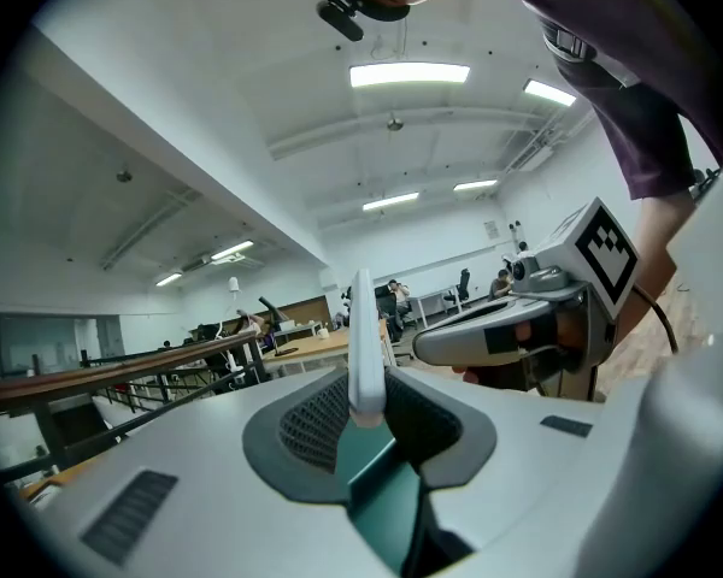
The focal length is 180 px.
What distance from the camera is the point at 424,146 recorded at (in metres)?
2.987

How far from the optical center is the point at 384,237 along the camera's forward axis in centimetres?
508.8

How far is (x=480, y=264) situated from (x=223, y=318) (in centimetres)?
819.4

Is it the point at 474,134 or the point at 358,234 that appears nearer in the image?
the point at 474,134

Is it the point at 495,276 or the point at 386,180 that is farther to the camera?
the point at 495,276

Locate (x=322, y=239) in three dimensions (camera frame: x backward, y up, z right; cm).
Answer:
(-492.7, 140.1, -110.5)

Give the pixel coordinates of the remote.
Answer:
[364,357]

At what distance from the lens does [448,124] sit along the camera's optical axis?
88.82 inches

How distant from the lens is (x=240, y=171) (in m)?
1.392

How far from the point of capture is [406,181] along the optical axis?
3915mm

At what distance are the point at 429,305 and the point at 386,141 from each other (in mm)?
4225

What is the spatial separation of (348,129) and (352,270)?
11.222 feet

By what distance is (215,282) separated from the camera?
186.66 inches

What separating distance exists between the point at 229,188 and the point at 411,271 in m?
4.719

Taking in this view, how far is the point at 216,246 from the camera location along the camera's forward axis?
3902 millimetres

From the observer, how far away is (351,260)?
504.8 centimetres

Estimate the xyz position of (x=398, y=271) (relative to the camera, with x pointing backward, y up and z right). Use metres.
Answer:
(-5.105, 0.497, 1.050)

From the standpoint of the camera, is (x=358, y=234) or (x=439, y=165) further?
(x=358, y=234)
